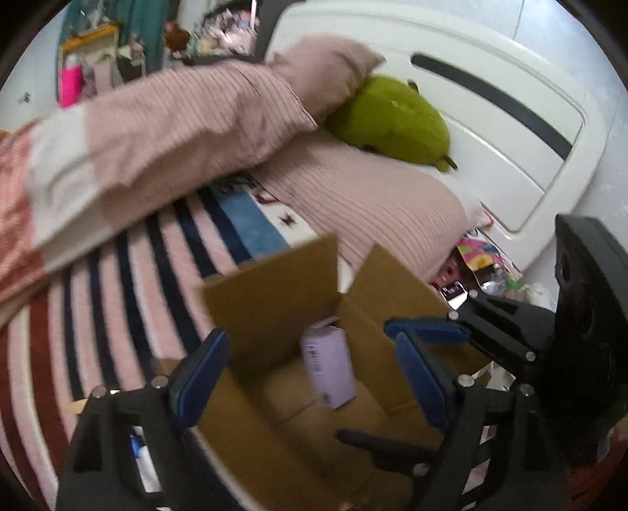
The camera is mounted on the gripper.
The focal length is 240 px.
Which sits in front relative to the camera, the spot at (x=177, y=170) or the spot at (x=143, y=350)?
The spot at (x=143, y=350).
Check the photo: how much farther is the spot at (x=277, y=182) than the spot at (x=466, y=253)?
6.8 cm.
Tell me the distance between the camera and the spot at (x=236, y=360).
19.9 cm.
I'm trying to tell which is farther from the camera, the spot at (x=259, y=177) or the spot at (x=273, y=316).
The spot at (x=259, y=177).
